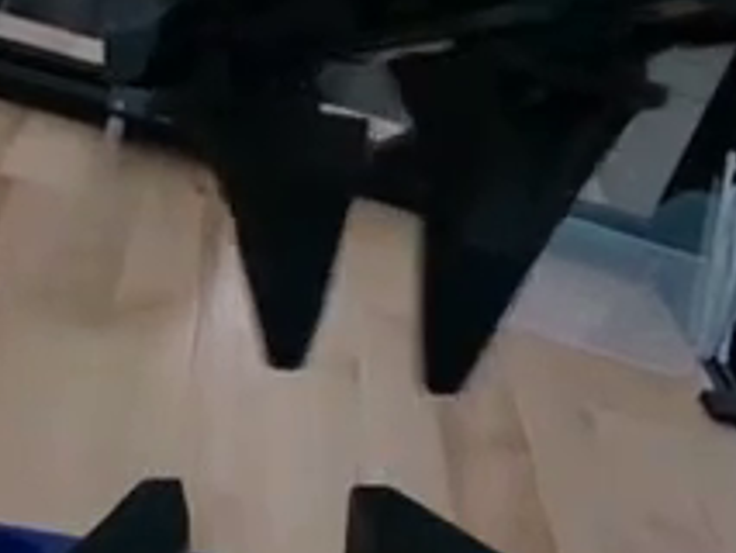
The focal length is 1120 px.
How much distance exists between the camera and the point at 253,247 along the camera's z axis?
29.8 centimetres

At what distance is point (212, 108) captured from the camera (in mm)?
291

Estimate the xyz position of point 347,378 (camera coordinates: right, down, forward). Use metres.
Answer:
(-0.013, 0.055, 0.605)

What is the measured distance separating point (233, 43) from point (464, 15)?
0.267ft

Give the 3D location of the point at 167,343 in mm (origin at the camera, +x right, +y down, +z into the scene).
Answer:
(-106, 35, 575)

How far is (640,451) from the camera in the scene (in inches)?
25.47

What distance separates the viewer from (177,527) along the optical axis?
0.091 m

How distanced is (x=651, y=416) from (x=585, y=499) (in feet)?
0.403

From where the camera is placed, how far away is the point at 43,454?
1.522ft

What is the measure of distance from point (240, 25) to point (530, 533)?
336 millimetres

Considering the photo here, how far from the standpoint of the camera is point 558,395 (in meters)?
0.671

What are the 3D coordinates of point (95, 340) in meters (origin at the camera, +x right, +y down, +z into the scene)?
(-0.140, 0.033, 0.555)

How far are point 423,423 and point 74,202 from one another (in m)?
0.257

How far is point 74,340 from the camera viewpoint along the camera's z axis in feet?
1.800

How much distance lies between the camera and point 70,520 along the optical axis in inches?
17.17

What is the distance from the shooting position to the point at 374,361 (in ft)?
2.080
